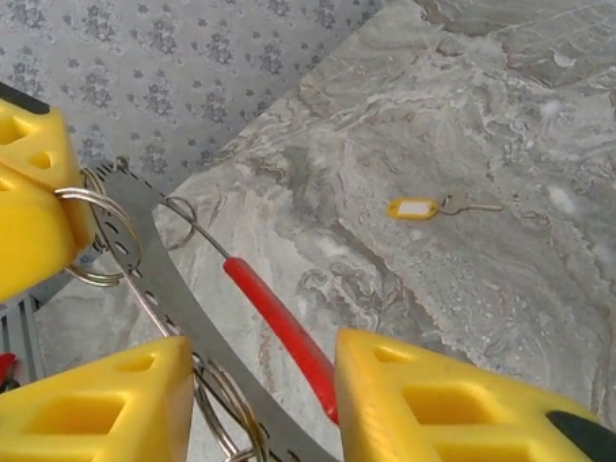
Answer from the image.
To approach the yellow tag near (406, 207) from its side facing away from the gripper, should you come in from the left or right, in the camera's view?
Right

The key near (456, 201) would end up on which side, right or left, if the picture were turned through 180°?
Left

